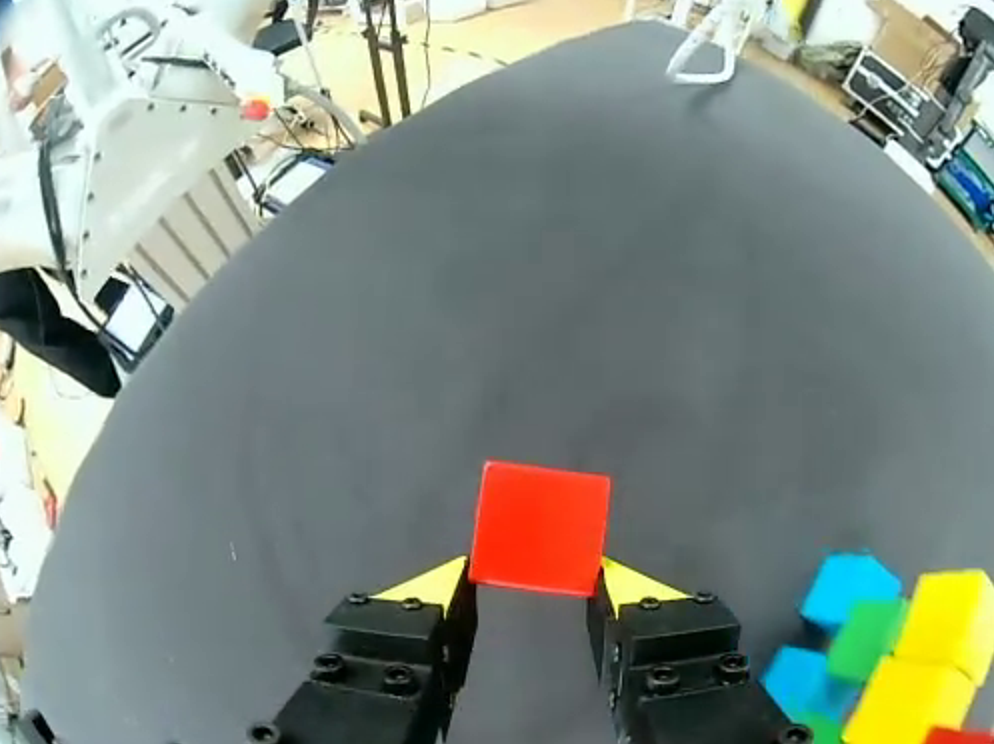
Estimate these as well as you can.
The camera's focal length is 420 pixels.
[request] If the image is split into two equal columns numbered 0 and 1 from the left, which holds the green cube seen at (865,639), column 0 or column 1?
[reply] Column 1.
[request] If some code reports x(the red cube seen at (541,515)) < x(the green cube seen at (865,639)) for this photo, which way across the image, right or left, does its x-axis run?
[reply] Right.
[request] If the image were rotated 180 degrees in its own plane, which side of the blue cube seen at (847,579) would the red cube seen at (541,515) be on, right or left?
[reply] Right.
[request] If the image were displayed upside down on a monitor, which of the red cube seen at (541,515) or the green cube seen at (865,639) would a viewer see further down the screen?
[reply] The red cube.
